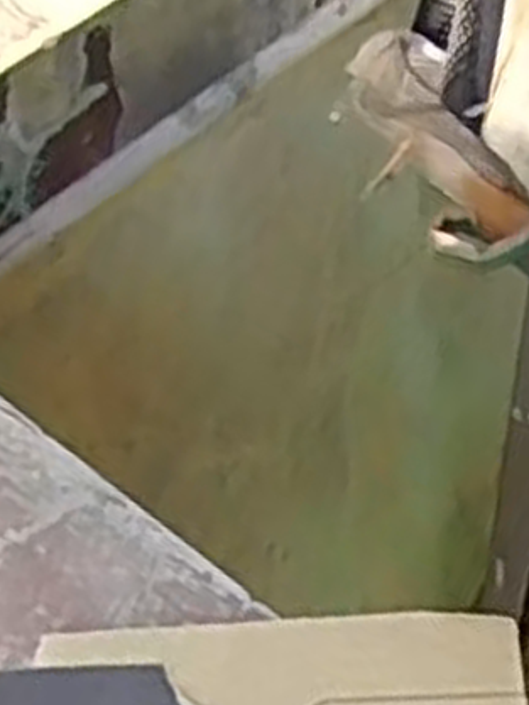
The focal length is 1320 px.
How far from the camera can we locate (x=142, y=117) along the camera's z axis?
2.154 feet

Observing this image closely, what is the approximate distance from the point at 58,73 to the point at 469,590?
81.9 centimetres

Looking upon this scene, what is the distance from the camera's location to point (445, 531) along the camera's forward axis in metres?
1.24

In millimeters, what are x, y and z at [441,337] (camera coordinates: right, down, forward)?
(144, -13, 1073)

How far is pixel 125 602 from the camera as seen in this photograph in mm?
391

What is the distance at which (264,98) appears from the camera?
777mm

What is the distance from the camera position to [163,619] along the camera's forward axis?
1.260ft

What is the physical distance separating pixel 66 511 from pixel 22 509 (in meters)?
0.01

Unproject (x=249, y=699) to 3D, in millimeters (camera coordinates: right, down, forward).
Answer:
(-4, 93, 363)

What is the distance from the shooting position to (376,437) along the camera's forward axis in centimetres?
113.2

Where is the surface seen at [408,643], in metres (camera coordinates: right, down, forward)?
(0.039, 0.078, 0.363)

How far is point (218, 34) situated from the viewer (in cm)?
66.8

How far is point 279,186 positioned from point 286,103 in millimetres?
71

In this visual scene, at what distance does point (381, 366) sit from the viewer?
1070 mm

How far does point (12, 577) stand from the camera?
40.2 cm
